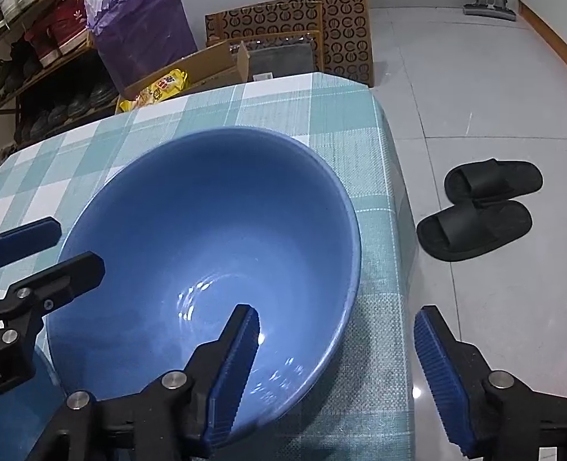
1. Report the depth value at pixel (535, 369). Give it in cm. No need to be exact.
48 cm
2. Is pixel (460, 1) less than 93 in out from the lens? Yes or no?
Yes
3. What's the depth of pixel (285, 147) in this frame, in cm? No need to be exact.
18 cm
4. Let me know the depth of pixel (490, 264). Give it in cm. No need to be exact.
62 cm
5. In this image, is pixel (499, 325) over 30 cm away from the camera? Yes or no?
Yes
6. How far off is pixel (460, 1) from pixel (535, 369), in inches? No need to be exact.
64 in
